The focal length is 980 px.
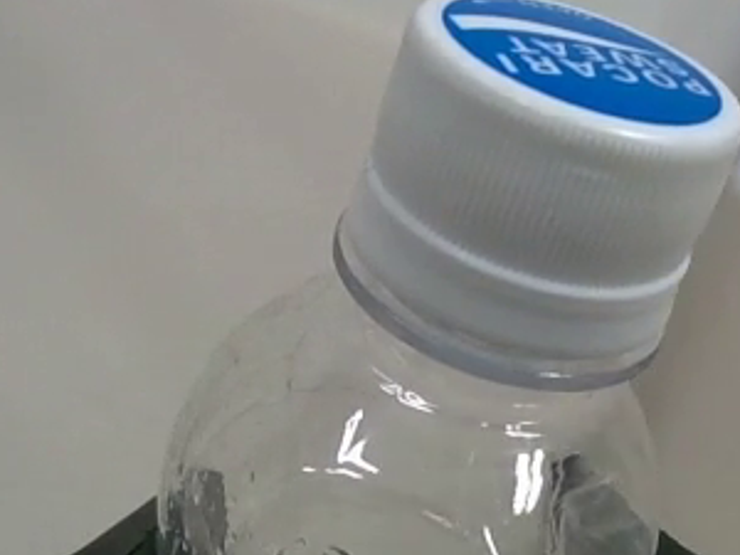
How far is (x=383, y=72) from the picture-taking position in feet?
2.47

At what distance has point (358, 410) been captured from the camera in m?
0.11

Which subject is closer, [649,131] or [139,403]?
[649,131]

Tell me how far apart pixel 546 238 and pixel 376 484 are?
0.04m

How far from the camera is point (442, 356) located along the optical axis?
0.342 ft

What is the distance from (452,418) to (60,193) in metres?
0.68

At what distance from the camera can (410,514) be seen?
109mm

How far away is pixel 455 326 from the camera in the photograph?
10.2 centimetres

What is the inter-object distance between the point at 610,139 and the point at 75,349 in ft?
2.44

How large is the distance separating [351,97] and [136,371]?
0.912ft

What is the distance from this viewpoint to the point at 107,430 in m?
0.81

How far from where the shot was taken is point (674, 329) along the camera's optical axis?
2.789 ft

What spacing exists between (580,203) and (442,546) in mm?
42

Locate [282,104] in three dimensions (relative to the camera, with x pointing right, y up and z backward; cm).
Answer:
(-6.4, 12.7, -74.7)

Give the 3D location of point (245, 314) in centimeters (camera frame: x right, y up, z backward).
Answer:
(-10.0, -3.1, -79.9)

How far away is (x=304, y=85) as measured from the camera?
74.5 cm

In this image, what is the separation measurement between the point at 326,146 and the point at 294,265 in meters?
0.10

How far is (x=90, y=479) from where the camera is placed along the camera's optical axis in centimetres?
82.4

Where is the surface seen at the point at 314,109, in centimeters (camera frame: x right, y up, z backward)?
(-4.1, 12.5, -75.1)
